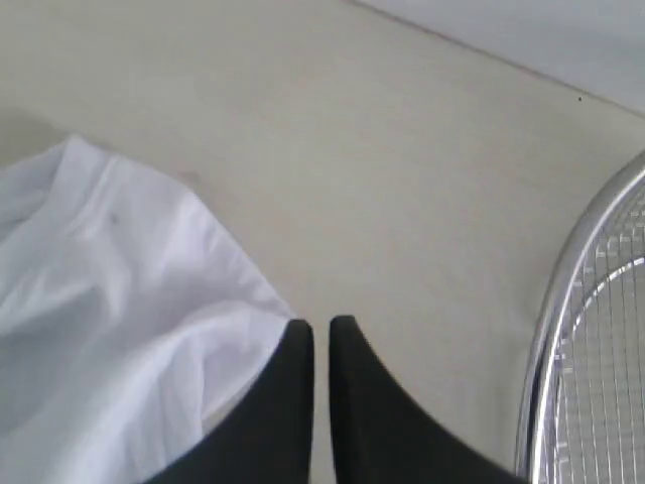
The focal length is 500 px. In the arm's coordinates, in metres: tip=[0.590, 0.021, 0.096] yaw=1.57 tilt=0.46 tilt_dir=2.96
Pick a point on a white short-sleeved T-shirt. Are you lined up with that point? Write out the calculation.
White short-sleeved T-shirt: at (112, 301)
Where the gripper would land: (301, 320)
Gap right in the picture ~ -0.077 m
Gap up in the picture ~ 0.008 m
Picture right, in the arm's axes = (cos(yaw), sin(yaw)) = (cos(1.57), sin(1.57)) = (0.001, 1.000)
Picture up, in the arm's axes = (-sin(yaw), cos(yaw)) = (-1.000, 0.001)
Move = gap right * picture right + gap up * picture up = -0.077 * (0.001, 1.000) + 0.008 * (-1.000, 0.001) = (-0.008, -0.077) m
Goal = tip + move = (0.590, 0.021) + (-0.008, -0.077) = (0.582, -0.056) m
Distance to move = sqrt((-0.008)**2 + (-0.077)**2) = 0.077 m
Lined up (within 0.02 m)? 0.077 >= 0.02, so no
